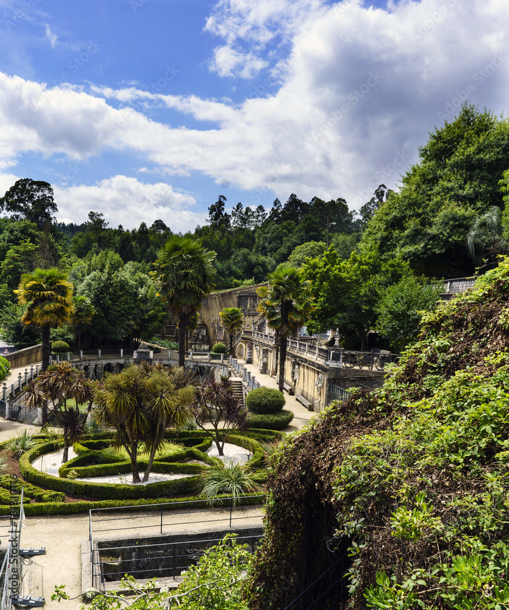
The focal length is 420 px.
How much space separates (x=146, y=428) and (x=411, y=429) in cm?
1318

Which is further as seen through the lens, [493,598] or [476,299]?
[476,299]

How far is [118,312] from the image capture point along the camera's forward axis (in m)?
47.8

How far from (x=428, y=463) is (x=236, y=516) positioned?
440 inches

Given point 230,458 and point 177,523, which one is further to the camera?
point 230,458

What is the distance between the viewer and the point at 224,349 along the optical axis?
180 feet

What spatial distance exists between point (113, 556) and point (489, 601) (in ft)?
38.1

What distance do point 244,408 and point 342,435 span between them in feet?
58.3

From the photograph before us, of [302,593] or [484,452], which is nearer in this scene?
[484,452]

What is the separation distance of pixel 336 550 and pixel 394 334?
18.5m

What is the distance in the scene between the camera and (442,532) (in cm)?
399

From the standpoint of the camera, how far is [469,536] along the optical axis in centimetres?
394

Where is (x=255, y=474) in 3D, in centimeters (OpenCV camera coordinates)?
(5, 685, 1708)

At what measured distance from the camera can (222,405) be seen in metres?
21.2

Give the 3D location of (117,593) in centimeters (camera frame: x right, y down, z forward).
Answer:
(-298, 626, 915)

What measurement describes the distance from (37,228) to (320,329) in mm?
61371

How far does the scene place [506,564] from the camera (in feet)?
11.6

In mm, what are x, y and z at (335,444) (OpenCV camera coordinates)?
(1229, 2120, 6391)

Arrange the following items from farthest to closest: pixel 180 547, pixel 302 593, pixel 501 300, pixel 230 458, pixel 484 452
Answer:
pixel 230 458 → pixel 180 547 → pixel 501 300 → pixel 302 593 → pixel 484 452

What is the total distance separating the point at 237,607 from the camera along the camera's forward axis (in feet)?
20.2

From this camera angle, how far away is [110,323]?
157 feet

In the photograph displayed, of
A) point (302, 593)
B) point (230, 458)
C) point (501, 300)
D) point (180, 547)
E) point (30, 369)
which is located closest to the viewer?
point (302, 593)

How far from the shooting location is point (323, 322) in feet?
102
